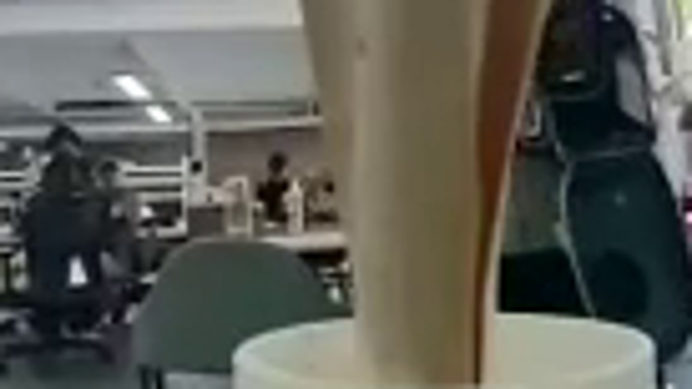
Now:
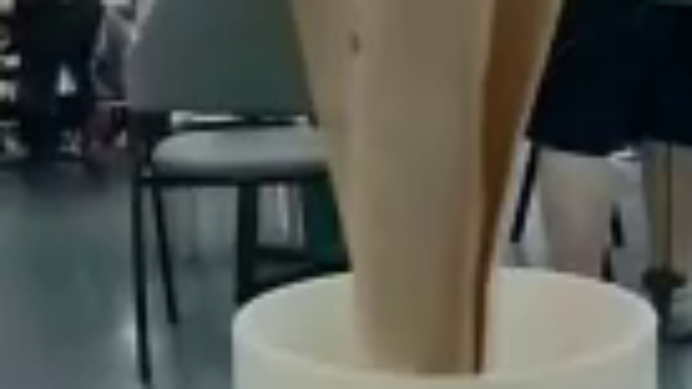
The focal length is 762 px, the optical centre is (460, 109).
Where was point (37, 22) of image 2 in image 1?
[50, 216]
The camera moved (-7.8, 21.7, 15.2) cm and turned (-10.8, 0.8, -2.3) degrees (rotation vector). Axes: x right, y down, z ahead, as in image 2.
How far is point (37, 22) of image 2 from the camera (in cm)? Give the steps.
In image 1: (50, 216)
Lens distortion: too large to triangulate
Depth ≈ 375.5 cm
